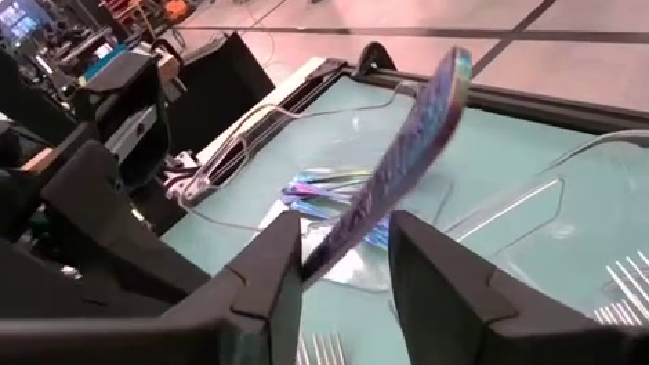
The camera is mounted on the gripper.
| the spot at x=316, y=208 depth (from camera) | 53.0 cm |
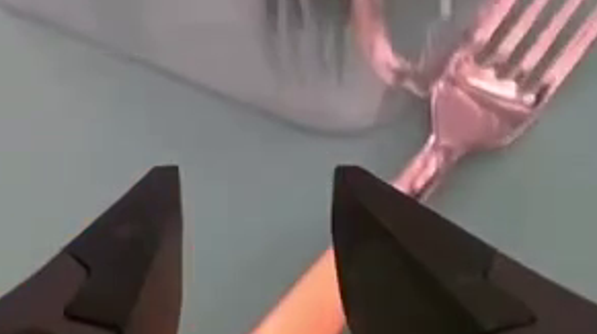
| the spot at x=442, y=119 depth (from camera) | 17.4 cm |
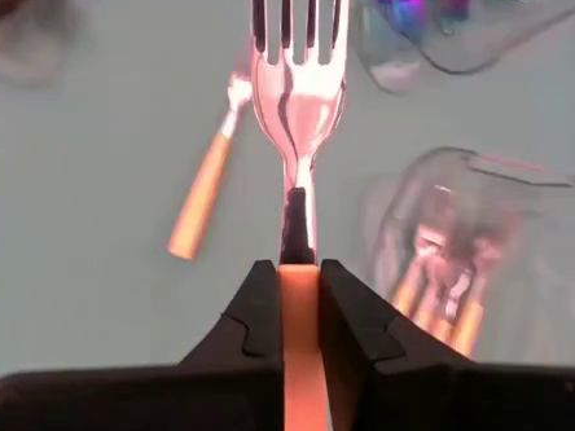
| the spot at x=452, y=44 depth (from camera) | 38.6 cm |
